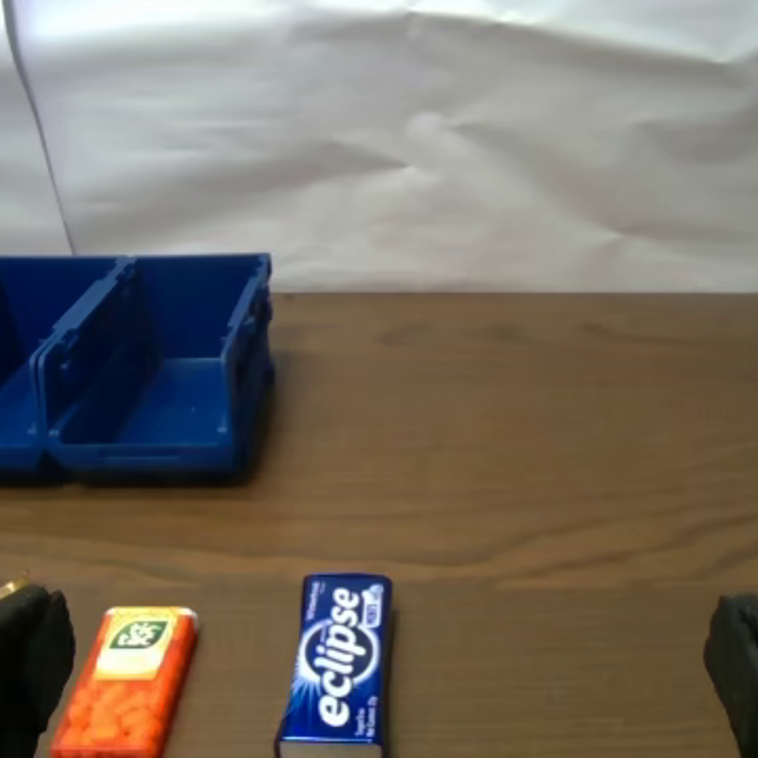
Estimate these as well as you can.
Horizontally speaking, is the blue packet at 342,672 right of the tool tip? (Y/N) N
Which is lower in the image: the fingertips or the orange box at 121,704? the orange box at 121,704
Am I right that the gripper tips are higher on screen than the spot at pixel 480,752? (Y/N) Y
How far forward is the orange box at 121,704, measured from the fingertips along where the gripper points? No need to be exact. 9 cm
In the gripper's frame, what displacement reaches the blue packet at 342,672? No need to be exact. left 2 cm, down 14 cm and forward 10 cm
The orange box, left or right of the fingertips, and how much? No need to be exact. left 10 cm
